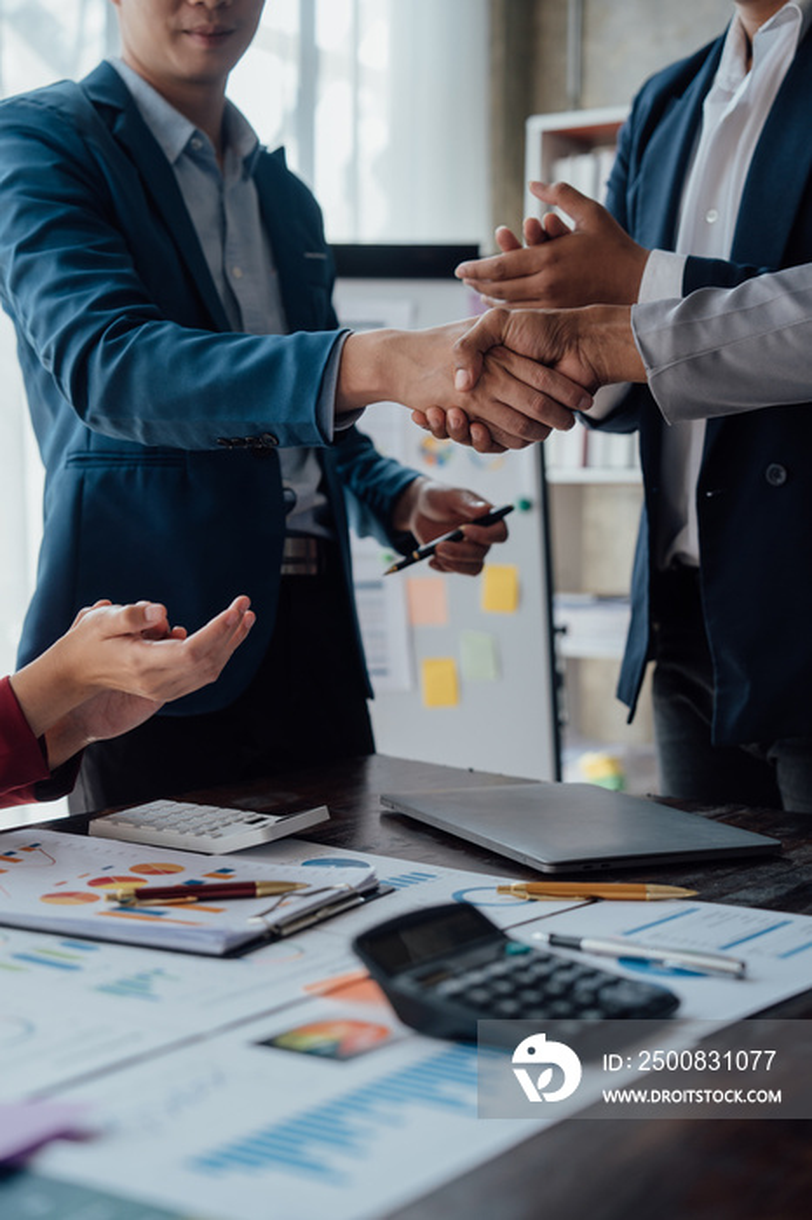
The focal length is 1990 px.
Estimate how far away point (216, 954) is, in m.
1.20
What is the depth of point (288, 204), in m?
2.07
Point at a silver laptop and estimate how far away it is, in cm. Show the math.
Position in the image: (575, 825)
Edge pixels: (380, 800), (778, 849)
Span in the image = √((778 − 380)² + (849 − 800)²) = 401 px
Real span ≈ 29.4 cm
Depth = focal length × real span / span in the image = 1990 × 29.4 / 401 = 145.9 cm
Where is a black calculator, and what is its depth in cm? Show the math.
Position in the image: (490, 976)
Edge pixels: (354, 948), (675, 1008)
Span in the image = √((675 − 354)² + (1008 − 948)²) = 327 px
Real span ≈ 18.2 cm
Depth = focal length × real span / span in the image = 1990 × 18.2 / 327 = 110.8 cm
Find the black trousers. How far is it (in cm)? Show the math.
Position in the image: (258, 720)
Edge pixels: (74, 811), (356, 647)
Span in the image = √((356 − 74)² + (811 − 647)²) = 326 px
Real span ≈ 31.6 cm
Depth = focal length × real span / span in the image = 1990 × 31.6 / 326 = 192.9 cm
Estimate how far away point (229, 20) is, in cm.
190.7
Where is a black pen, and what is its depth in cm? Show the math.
Position in the image: (448, 539)
Edge pixels: (384, 574), (513, 506)
Span in the image = √((513 − 384)² + (574 − 506)²) = 146 px
Real span ≈ 14.3 cm
Depth = focal length × real span / span in the image = 1990 × 14.3 / 146 = 194.9 cm
